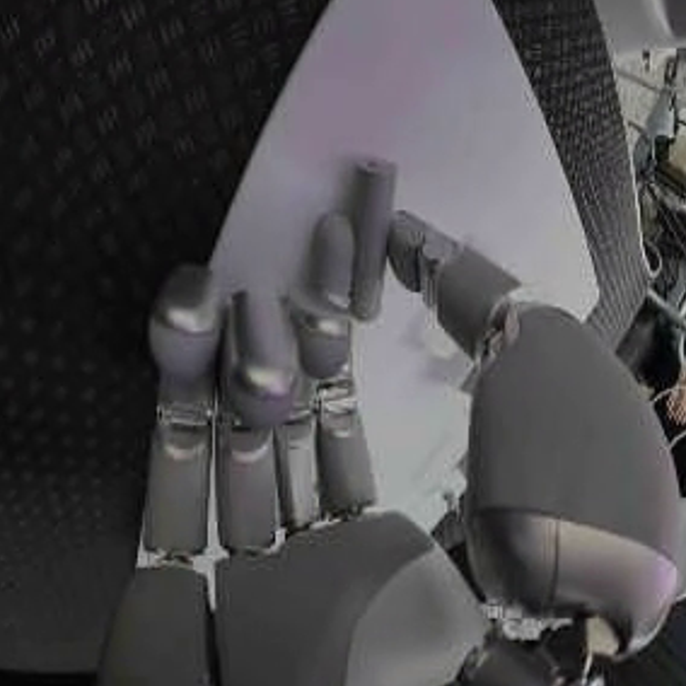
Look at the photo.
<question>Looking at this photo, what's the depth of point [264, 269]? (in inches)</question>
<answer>The camera is 4.5 inches from point [264, 269].</answer>
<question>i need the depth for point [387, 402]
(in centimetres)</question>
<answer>The depth is 19.5 centimetres.</answer>
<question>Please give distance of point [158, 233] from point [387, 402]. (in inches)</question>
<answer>Estimated: 5.7 inches.</answer>
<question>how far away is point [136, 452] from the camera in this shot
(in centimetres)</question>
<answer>About 13.8 centimetres.</answer>
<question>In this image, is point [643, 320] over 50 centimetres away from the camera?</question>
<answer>Yes.</answer>
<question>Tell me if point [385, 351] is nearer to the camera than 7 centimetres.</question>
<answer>No.</answer>
